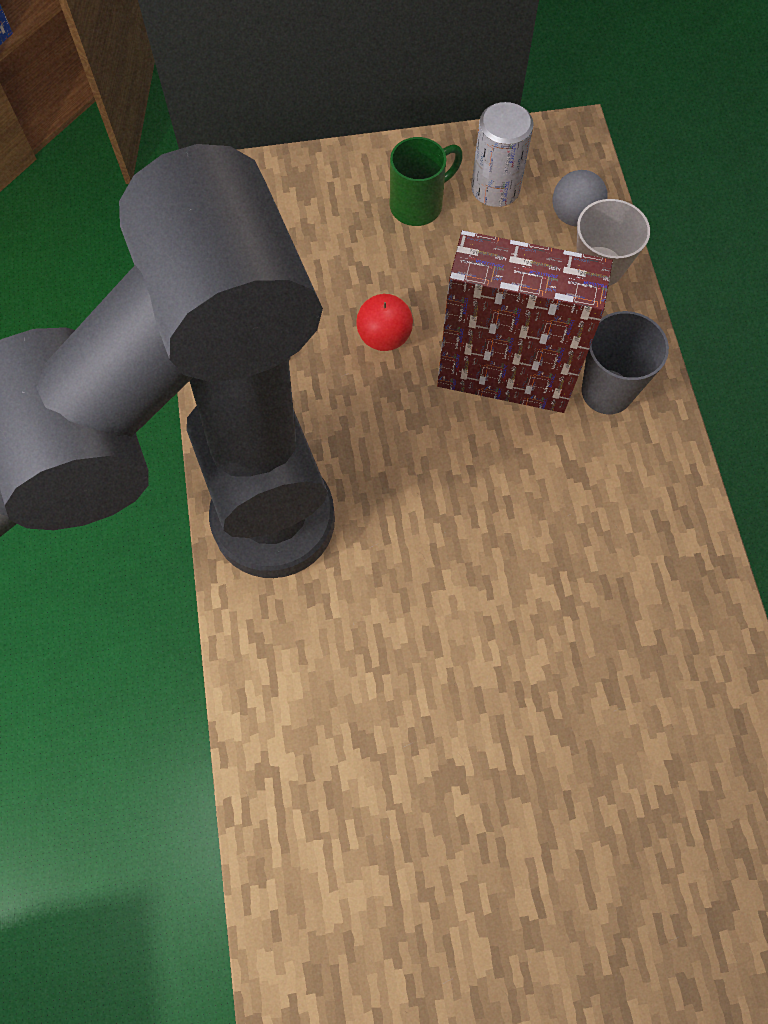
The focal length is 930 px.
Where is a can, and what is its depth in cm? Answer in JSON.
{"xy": [501, 153], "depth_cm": 114.6}
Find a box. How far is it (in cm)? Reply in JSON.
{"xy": [520, 320], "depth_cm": 97.2}
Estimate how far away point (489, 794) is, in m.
0.963
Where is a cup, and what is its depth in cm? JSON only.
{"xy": [612, 233], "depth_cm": 119.1}
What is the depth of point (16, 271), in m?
2.021
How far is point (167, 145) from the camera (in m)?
2.151
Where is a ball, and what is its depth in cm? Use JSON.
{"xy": [577, 194], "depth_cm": 117.0}
